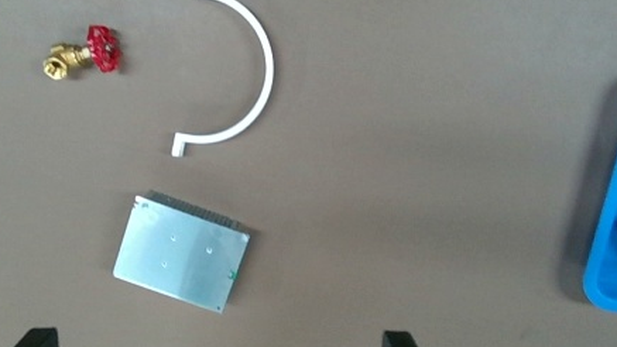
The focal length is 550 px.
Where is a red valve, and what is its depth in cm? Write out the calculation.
Location: (103, 45)
Opposite edges: (97, 25), (112, 71)
Apparent size = √((112 − 97)² + (71 − 25)²) = 48 px
Real size ≈ 4.8 cm
Distance from the camera = focal length × real size / apparent size = 550 × 4.8 / 48 = 55.0 cm
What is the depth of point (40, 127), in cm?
62.1
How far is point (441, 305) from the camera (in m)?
0.635
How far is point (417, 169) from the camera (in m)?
0.608
